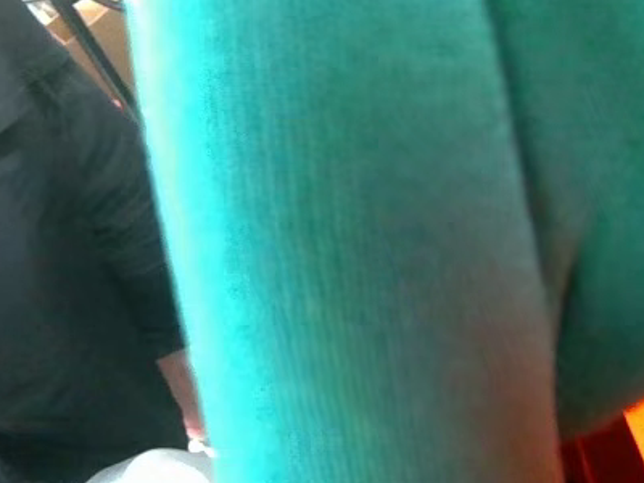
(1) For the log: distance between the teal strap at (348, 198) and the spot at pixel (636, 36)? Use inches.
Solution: 1.3 inches
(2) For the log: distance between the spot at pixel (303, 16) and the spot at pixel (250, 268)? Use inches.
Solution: 0.9 inches
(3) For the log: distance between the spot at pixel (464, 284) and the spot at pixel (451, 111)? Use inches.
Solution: 0.6 inches
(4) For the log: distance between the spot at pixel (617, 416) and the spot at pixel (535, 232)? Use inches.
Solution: 1.1 inches
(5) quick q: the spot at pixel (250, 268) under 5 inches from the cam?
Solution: yes
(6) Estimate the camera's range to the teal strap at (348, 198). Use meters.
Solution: 0.053 meters
